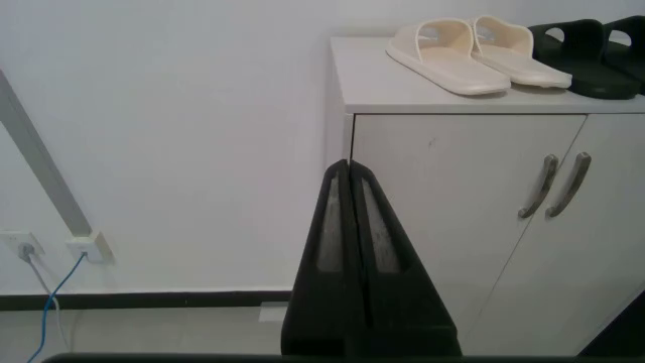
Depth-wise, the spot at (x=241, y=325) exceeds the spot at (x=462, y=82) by 0.480 m.
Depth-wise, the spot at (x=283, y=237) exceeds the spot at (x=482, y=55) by 0.332 m.
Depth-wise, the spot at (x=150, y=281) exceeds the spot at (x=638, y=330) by 0.241 m.
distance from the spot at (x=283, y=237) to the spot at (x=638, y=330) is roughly 0.597 m
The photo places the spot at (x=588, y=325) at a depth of 0.520 m.
